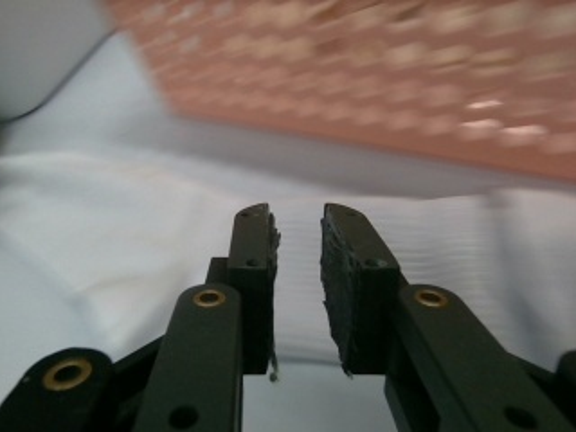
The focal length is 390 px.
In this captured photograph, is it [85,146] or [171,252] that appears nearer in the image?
[171,252]

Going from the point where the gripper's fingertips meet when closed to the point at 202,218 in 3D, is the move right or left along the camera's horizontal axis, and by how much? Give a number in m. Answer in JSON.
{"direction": "left", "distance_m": 0.044}

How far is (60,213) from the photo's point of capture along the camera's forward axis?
210mm

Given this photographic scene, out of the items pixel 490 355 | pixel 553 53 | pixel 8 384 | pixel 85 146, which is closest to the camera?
pixel 490 355

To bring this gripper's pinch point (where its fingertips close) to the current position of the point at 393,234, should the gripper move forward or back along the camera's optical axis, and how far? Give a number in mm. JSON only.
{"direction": "forward", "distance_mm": 52}

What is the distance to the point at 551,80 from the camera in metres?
0.134

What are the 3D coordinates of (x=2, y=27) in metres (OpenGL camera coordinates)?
(-0.186, 0.123, -0.242)

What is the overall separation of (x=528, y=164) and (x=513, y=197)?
1.4cm

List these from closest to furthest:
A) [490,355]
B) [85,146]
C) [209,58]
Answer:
[490,355]
[209,58]
[85,146]

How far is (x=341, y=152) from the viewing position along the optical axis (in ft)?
0.653

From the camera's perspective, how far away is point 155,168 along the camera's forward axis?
218 mm

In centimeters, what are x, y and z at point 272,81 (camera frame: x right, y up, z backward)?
(-0.7, 6.4, -18.6)

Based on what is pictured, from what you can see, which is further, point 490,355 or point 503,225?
point 503,225

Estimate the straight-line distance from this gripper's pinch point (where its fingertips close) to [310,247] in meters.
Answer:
0.056

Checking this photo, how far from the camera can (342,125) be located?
190 mm

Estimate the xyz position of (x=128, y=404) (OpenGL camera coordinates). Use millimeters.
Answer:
(-26, -30, -61)

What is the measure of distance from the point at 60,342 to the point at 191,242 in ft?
0.230

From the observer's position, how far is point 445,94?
0.154 m

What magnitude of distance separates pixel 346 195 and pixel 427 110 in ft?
0.160

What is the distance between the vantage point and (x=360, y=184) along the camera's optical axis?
0.603ft

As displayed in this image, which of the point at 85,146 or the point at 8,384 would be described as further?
the point at 85,146

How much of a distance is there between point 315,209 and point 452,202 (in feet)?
0.190

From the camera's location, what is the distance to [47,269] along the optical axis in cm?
18.7

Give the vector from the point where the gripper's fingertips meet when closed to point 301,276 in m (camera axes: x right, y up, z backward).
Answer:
(0.003, -0.018, -0.047)

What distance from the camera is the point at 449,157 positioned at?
0.179 m

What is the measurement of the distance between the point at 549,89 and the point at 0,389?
0.773 feet

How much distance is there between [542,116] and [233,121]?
0.485ft
